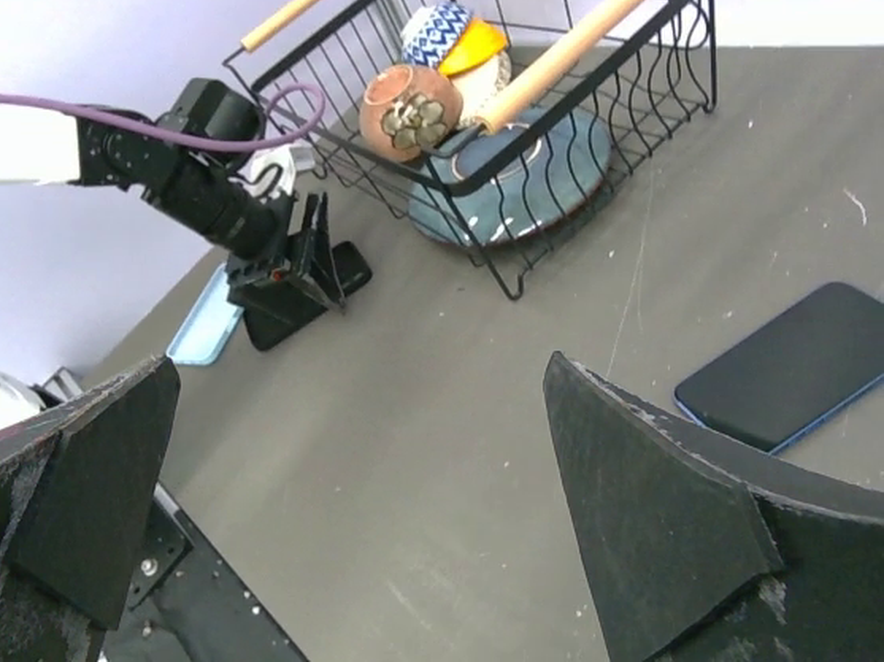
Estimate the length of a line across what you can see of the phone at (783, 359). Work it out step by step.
Actual span ≈ 7.4 cm
Endpoints: (761, 327), (825, 420)
Span in the image = sqrt((825 - 761)^2 + (420 - 327)^2) = 113 px
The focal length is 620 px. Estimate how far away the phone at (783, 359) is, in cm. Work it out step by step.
Distance = focal length * actual span / span in the image = 620 * 7.4 / 113 = 40.6 cm
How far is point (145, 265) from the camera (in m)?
0.85
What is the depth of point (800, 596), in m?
0.06
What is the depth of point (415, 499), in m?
0.47
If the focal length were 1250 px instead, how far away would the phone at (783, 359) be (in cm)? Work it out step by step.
Distance = focal length * actual span / span in the image = 1250 * 7.4 / 113 = 81.9 cm
